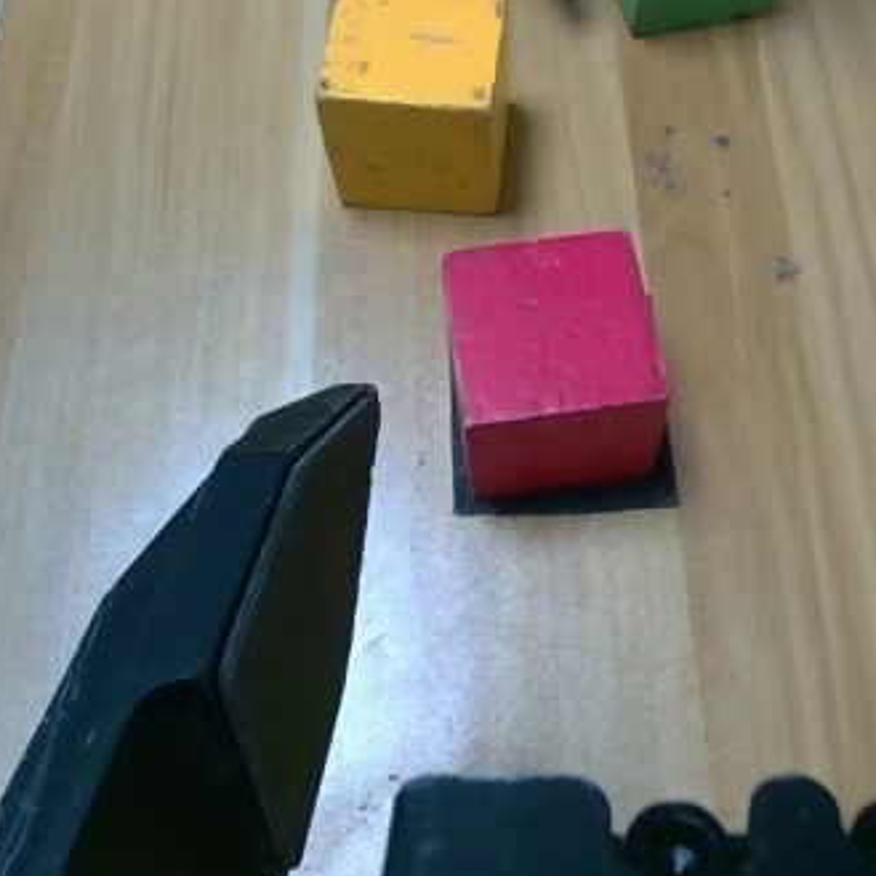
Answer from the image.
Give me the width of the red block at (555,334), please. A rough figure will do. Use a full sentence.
Edge to edge, the red block at (555,334) spans 4 cm.
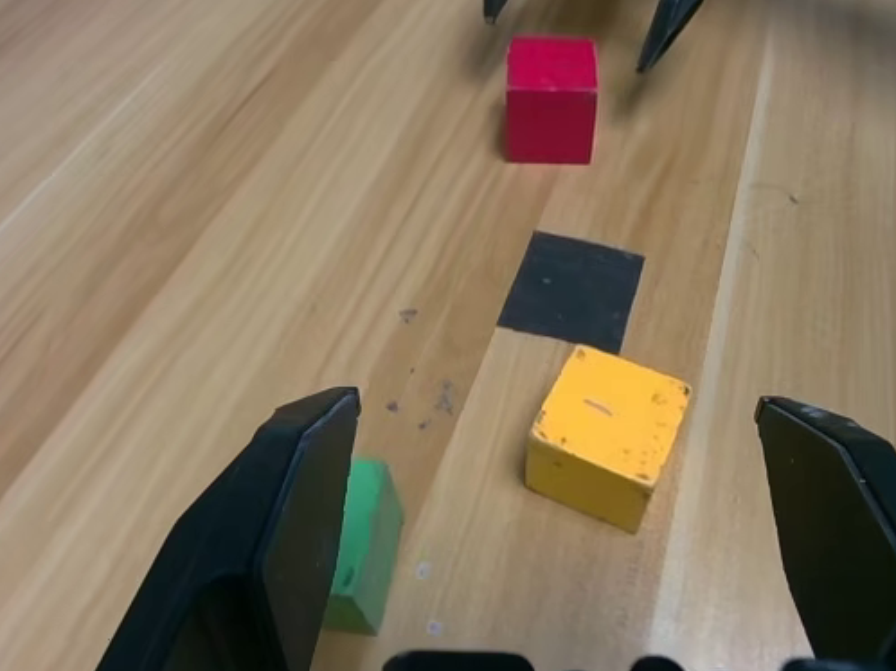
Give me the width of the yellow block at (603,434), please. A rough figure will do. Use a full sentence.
Edge to edge, the yellow block at (603,434) spans 4 cm.
